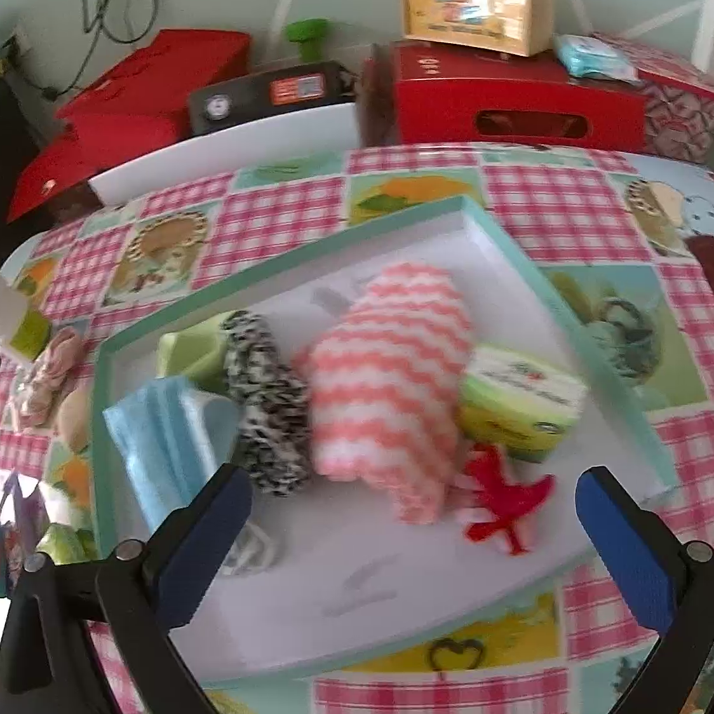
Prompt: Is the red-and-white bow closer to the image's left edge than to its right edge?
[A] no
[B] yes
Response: A

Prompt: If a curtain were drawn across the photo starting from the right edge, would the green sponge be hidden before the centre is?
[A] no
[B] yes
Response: A

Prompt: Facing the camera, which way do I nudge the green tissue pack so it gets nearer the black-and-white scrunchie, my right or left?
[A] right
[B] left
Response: A

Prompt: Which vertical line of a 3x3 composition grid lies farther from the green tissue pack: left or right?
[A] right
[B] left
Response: B

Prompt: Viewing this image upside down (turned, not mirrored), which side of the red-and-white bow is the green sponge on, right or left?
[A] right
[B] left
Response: A

